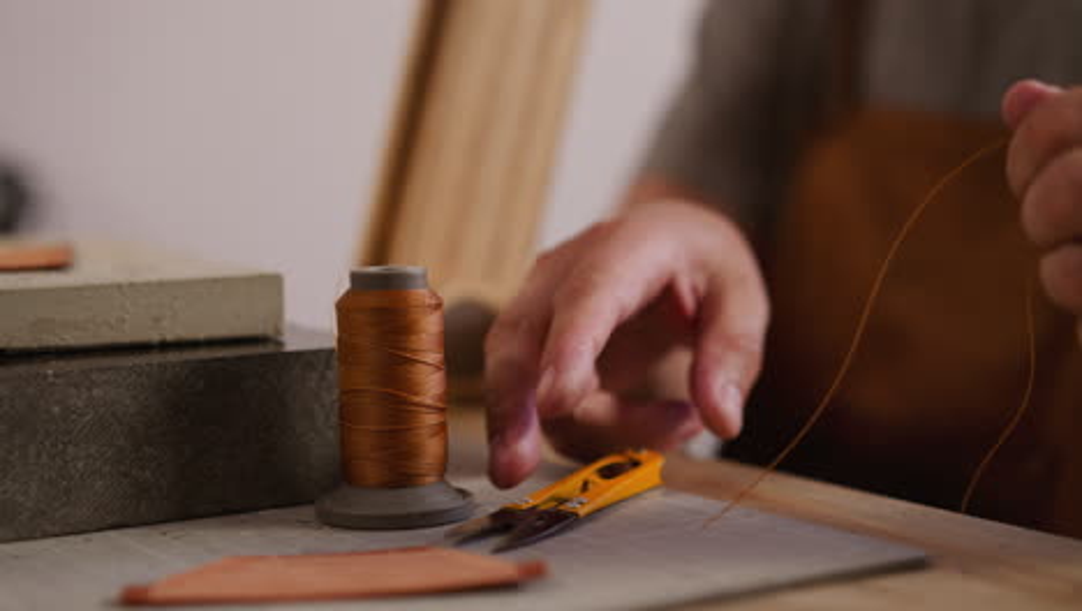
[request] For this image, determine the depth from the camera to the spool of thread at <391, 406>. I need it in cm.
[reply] 66.8 cm.
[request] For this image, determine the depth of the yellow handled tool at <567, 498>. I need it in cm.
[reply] 68.4 cm.
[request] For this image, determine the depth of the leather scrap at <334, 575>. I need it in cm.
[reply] 59.8 cm.
